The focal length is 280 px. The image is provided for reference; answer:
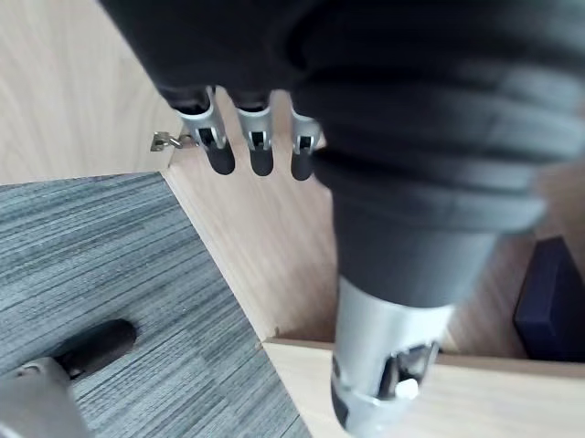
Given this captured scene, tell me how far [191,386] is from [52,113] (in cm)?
49.2

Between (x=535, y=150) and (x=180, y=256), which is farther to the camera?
(x=180, y=256)

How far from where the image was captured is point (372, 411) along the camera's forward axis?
104mm

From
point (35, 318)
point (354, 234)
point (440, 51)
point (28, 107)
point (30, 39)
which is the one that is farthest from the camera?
point (35, 318)

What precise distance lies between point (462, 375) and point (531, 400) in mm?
58

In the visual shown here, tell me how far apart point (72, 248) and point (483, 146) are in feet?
2.01

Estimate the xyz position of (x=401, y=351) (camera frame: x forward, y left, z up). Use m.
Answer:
(0.067, -0.025, -0.031)

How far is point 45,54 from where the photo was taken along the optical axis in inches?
9.09

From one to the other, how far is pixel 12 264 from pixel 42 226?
71 millimetres

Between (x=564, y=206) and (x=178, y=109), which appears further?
(x=564, y=206)

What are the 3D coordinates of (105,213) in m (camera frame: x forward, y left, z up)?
(0.521, 0.367, 0.020)

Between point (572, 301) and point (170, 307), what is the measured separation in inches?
26.16

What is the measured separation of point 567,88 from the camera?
1.49 inches

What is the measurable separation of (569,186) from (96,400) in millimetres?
834

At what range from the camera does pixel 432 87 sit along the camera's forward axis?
0.04m

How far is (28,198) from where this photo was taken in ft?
1.52

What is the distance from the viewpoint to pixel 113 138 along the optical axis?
0.39m

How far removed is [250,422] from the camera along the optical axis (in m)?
0.57

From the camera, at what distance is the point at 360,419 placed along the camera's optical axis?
0.11 metres

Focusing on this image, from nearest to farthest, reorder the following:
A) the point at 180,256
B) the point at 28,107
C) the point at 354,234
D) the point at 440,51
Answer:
1. the point at 440,51
2. the point at 354,234
3. the point at 28,107
4. the point at 180,256

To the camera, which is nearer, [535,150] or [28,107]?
[535,150]

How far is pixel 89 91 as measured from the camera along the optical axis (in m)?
0.29

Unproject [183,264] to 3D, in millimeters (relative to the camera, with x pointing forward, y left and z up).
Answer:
(575, 244, -82)
